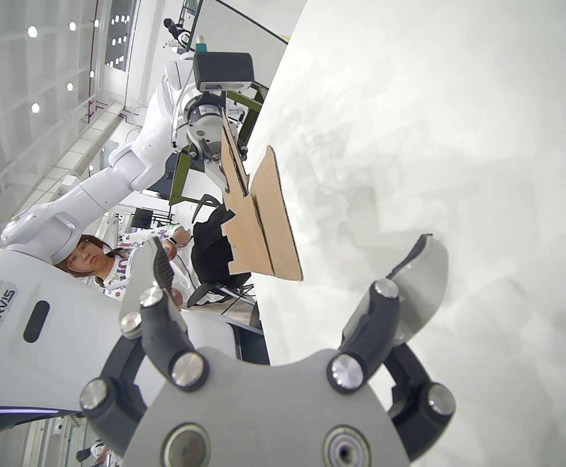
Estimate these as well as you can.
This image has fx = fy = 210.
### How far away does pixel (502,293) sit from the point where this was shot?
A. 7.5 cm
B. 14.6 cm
B

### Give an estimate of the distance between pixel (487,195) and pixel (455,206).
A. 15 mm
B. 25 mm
B

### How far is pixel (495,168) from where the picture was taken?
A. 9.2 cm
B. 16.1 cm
B

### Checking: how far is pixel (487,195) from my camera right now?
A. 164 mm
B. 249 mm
A

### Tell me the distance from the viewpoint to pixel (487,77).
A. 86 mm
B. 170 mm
B

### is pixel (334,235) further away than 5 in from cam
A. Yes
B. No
A

